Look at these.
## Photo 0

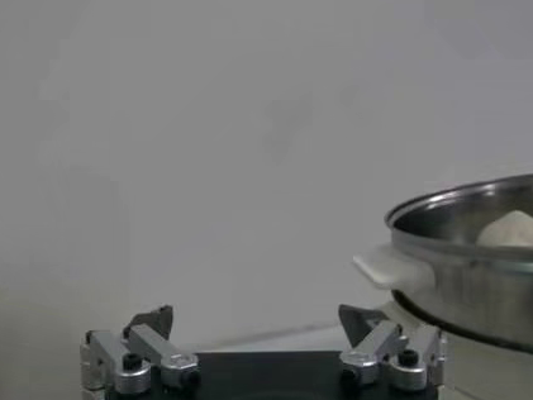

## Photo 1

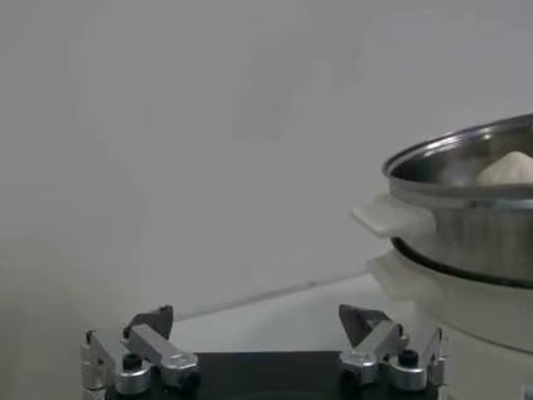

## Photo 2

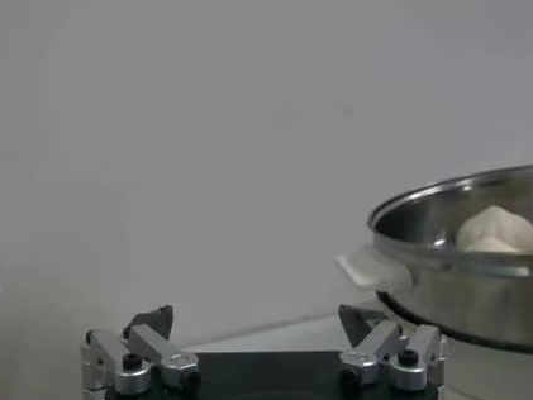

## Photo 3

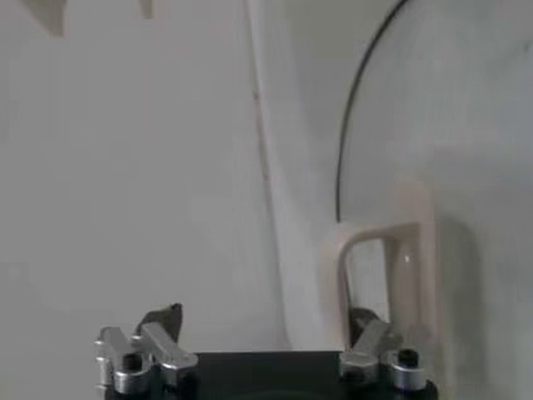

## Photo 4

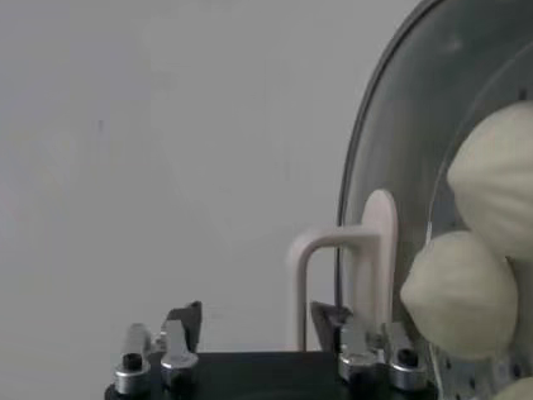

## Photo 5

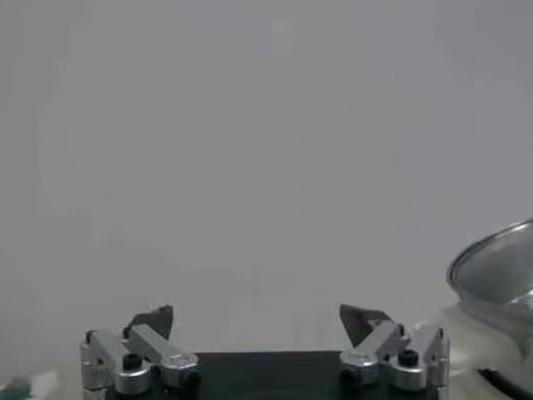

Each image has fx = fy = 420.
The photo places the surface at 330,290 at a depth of 63.7 cm.
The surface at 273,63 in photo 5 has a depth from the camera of 62.0 cm.
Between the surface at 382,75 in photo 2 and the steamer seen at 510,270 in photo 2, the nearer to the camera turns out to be the steamer seen at 510,270 in photo 2.
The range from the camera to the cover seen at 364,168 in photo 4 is 30.6 cm.
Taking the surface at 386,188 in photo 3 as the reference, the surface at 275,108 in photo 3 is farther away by 22.6 cm.
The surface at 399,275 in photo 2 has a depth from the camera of 34.5 cm.
